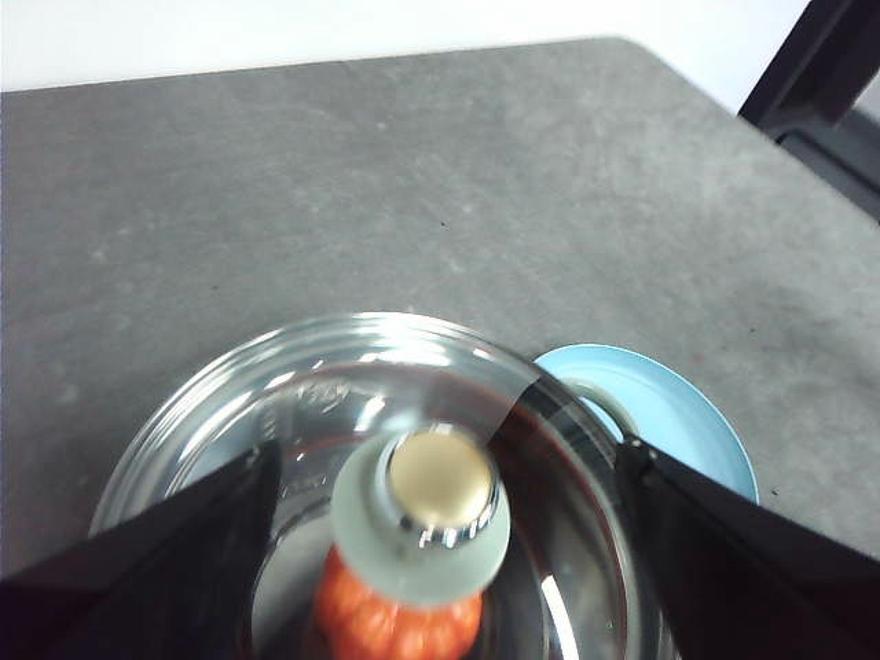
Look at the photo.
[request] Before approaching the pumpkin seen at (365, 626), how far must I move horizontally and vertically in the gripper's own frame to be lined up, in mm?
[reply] It's 37 mm to the left and 145 mm down.
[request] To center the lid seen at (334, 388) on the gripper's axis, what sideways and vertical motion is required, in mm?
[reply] The sideways and vertical offset from the gripper's axis to the lid seen at (334, 388) is 61 mm to the left and 72 mm down.
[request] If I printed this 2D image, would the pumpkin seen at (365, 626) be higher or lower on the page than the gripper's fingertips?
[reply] The pumpkin seen at (365, 626) is lower in the 2D image.
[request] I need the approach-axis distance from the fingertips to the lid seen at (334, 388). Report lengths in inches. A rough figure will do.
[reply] About 7 in along the axis.
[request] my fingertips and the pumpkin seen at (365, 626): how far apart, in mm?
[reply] I'd put it at 178 mm.
